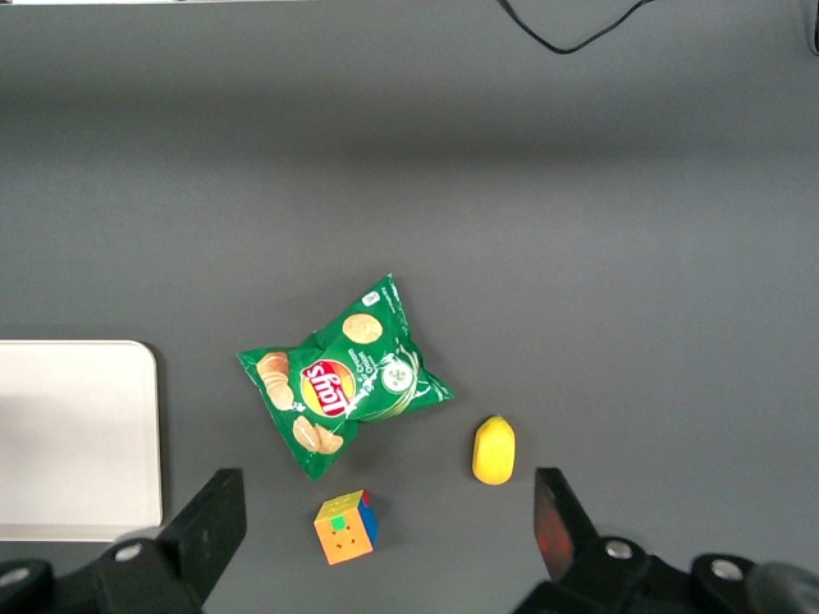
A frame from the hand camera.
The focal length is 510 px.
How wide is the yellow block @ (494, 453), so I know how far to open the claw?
4.5 centimetres
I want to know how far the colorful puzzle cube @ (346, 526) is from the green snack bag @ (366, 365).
18.3 centimetres
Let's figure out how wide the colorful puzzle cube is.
6.4 centimetres
